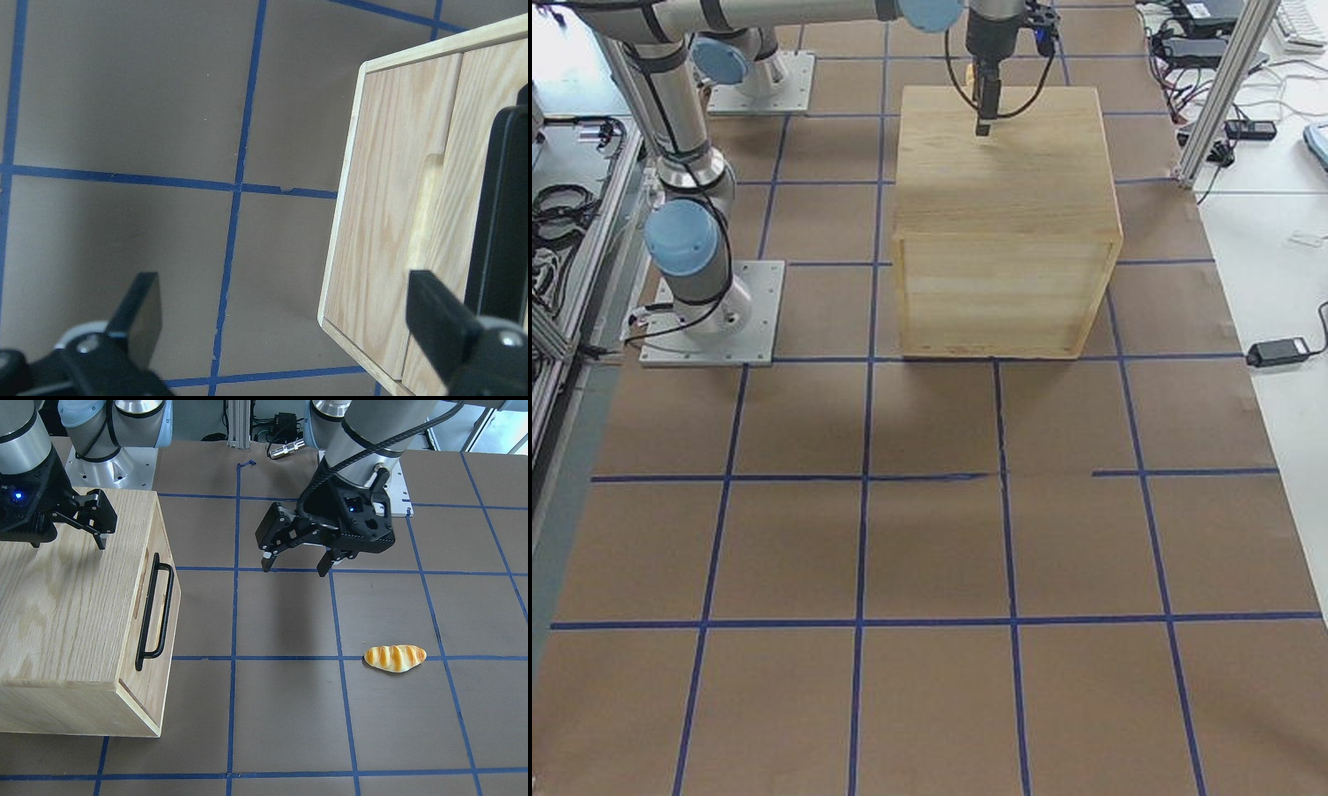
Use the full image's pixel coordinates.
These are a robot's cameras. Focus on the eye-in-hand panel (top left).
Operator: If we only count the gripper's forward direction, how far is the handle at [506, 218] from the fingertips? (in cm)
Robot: About 11.5 centimeters.
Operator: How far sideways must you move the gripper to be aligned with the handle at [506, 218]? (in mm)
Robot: Right by 152 millimeters.
